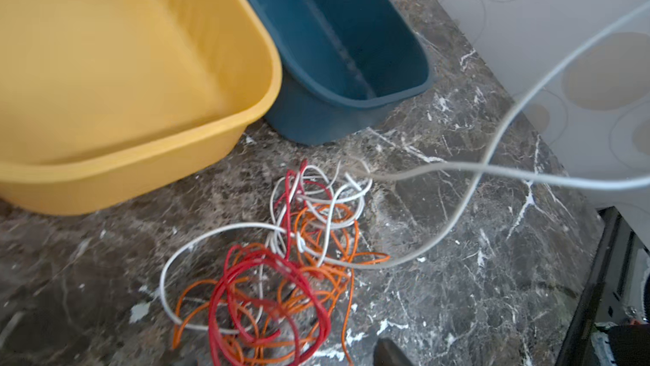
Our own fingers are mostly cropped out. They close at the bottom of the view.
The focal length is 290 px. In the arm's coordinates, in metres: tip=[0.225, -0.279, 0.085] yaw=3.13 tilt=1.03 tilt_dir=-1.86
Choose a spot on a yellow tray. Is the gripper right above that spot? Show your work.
Yellow tray: at (77, 61)
Where the gripper would land: (229, 363)
Offset right in the image ~ -0.112 m
Offset up in the image ~ 0.160 m
Image right, in the arm's axes = (cos(yaw), sin(yaw)) = (cos(3.13), sin(3.13)) = (-1.000, 0.012)
Image up, in the arm's axes = (-sin(yaw), cos(yaw)) = (-0.012, -1.000)
Move = offset right * image right + offset up * image up = -0.112 * (-1.000, 0.012) + 0.160 * (-0.012, -1.000) = (0.110, -0.161) m
Goal = tip + move = (0.225, -0.279) + (0.110, -0.161) = (0.335, -0.440) m
Length of the move = sqrt(0.110**2 + (-0.161)**2) = 0.195 m
Lined up (within 0.02 m)? 0.195 >= 0.02, so no
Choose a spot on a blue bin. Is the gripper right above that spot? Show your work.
Blue bin: at (355, 61)
Where the gripper would land: (229, 363)
Offset right in the image ~ 0.113 m
Offset up in the image ~ 0.263 m
Image right, in the arm's axes = (cos(yaw), sin(yaw)) = (cos(3.13), sin(3.13)) = (-1.000, 0.012)
Image up, in the arm's axes = (-sin(yaw), cos(yaw)) = (-0.012, -1.000)
Move = offset right * image right + offset up * image up = 0.113 * (-1.000, 0.012) + 0.263 * (-0.012, -1.000) = (-0.116, -0.262) m
Goal = tip + move = (0.225, -0.279) + (-0.116, -0.262) = (0.109, -0.541) m
Length of the move = sqrt((-0.116)**2 + (-0.262)**2) = 0.287 m
Lined up (within 0.02 m)? 0.287 >= 0.02, so no
